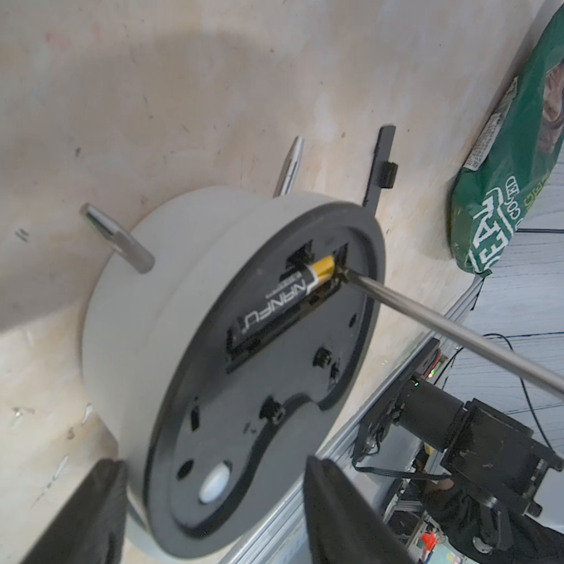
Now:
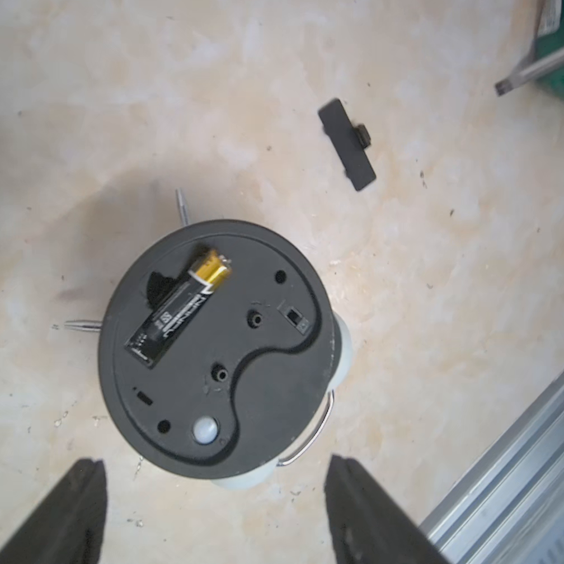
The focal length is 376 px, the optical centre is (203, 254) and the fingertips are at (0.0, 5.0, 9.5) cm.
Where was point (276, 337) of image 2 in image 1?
[317, 384]
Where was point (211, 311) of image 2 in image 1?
[302, 332]
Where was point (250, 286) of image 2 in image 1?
[336, 318]
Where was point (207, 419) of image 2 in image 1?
[223, 468]
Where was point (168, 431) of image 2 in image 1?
[185, 477]
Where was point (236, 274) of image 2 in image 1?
[338, 298]
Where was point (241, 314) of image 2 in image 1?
[315, 347]
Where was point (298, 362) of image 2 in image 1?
[318, 422]
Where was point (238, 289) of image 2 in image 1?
[329, 317]
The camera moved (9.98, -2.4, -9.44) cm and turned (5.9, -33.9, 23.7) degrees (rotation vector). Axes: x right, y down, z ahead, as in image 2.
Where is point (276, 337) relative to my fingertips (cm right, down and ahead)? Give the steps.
Same point in image 1: (317, 384)
Lens distortion: small
Without the rotation = (317, 384) rotated by (-5.9, 33.9, -23.7) degrees = (776, 361)
Parallax in x = 776 - 276 = 500 px
Pixels from centre = 776 - 203 = 573 px
Depth = (focal length * move right - pixels from centre * move ahead) / parallax = (376 * 9.98 - 573 * (-9.44)) / 500 = (3752.48 - (-5409.12)) / 500 = 9161.6 / 500 = 18.3 cm
Right of the camera ~ 3.5 cm
Down from the camera ~ 3.7 cm
From the fingertips = (right, down, depth) - fingertips = (3.5, 3.7, 18.3) - (0.0, 5.0, 9.5) = (3.5, -1.3, 8.8) cm
Between the fingers? no
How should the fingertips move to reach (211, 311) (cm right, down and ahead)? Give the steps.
Same point in image 1: (302, 332)
Lens distortion: small
Without the rotation = (302, 332) rotated by (-5.9, 33.9, -23.7) degrees = (686, 288)
Parallax in x = 686 - 211 = 475 px
Pixels from centre = 686 - 203 = 483 px
Depth = (focal length * move right - pixels from centre * move ahead) / parallax = (376 * 9.98 - 483 * (-9.44)) / 475 = (3752.48 - (-4559.52)) / 475 = 8312 / 475 = 17.5 cm
Right of the camera ~ 0.4 cm
Down from the camera ~ 2.5 cm
From the fingertips = (right, down, depth) - fingertips = (0.4, 2.5, 17.5) - (0.0, 5.0, 9.5) = (0.4, -2.5, 8.0) cm
Between the fingers? no
